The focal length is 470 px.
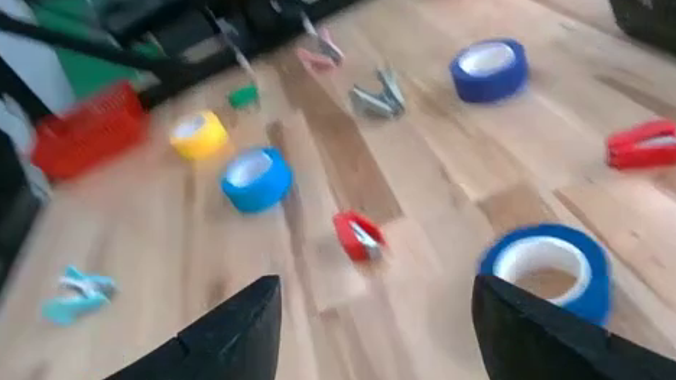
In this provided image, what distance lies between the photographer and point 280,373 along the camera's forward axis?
0.280 meters

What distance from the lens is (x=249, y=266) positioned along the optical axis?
364mm

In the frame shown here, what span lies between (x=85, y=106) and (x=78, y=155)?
0.105m

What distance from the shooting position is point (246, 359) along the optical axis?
0.077m

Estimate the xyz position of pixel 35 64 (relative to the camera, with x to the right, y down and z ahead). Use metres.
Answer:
(-1.952, -0.808, 3.029)

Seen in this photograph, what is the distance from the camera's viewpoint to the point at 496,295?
3.58 inches

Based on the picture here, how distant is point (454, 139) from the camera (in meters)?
0.377

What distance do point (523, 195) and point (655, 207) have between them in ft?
0.241

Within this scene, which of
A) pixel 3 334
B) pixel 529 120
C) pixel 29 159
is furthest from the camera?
pixel 29 159

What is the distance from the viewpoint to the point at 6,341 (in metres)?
0.418

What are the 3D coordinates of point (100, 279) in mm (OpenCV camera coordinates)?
(-209, 79, 405)

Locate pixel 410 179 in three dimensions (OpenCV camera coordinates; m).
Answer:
(0.057, -0.008, 0.363)

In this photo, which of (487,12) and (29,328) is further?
(487,12)

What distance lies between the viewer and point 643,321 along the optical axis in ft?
0.724

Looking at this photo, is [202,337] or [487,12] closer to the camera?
[202,337]

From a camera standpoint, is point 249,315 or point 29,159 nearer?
point 249,315

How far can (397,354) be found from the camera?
25.8 centimetres

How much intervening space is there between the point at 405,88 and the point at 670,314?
1.014 ft

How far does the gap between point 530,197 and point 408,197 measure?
0.087m

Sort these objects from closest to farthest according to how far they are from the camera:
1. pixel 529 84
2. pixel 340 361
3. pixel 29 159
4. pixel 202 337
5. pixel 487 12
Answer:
pixel 202 337
pixel 340 361
pixel 529 84
pixel 487 12
pixel 29 159

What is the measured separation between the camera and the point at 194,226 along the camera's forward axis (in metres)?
0.436

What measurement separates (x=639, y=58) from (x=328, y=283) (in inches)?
11.54

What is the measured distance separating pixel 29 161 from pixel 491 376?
68.4cm
